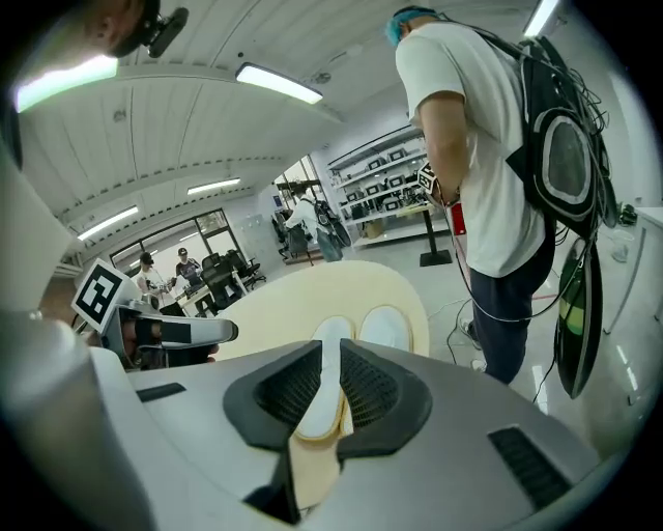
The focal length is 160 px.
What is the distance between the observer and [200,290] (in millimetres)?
2099

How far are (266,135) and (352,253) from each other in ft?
10.02

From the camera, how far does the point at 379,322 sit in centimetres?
30.0

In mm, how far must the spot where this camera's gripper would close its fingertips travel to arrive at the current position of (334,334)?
257

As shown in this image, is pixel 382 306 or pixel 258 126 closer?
pixel 382 306

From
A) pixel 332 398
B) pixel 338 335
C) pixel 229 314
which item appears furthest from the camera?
pixel 229 314

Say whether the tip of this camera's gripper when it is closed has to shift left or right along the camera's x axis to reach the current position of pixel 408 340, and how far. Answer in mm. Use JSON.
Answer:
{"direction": "right", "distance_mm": 157}

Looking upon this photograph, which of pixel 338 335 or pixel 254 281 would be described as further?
pixel 254 281

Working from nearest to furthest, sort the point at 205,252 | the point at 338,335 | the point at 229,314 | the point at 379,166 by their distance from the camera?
the point at 338,335
the point at 229,314
the point at 379,166
the point at 205,252

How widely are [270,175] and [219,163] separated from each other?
202.5 centimetres

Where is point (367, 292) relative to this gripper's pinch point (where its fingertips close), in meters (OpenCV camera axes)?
(0.133, 0.037, 0.361)

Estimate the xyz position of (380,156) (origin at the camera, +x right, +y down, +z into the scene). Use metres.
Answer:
(1.025, -2.021, 2.518)

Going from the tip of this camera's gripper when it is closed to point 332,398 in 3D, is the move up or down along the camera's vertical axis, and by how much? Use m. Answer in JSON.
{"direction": "down", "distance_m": 0.160}

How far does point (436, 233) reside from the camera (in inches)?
100.92

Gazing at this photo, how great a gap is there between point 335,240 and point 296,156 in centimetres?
302.3

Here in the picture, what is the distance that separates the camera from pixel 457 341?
82.1 cm

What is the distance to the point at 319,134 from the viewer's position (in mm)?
3110

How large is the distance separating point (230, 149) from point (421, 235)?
4.13m

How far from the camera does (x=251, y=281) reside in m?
4.13

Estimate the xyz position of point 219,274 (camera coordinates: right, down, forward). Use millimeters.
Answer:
(-1588, 157, 2067)

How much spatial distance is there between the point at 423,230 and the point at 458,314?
206.6 centimetres

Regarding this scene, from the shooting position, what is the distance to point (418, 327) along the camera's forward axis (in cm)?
28.0

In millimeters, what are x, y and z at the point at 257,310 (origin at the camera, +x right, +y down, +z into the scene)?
(-319, 218, 680)

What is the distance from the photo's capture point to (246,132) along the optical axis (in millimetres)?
2098

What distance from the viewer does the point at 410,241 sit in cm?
276.4

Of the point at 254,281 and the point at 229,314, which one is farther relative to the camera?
the point at 254,281

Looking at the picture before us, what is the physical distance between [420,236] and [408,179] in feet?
3.61
